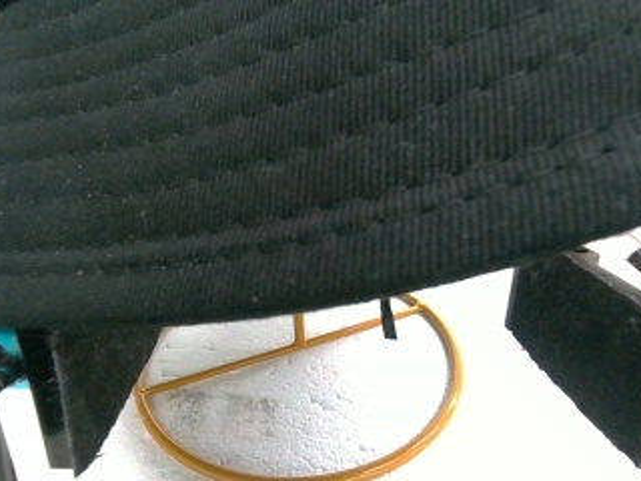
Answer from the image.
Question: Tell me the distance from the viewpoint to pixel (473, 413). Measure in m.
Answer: Around 0.183 m

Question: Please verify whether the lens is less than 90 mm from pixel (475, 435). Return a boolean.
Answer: False

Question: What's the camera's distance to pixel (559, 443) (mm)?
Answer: Around 170 mm

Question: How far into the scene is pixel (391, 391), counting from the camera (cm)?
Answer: Around 19.5 cm

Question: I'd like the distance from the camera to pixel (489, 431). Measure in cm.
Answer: Around 17.5 cm

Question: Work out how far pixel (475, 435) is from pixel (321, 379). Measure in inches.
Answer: Around 2.7 in

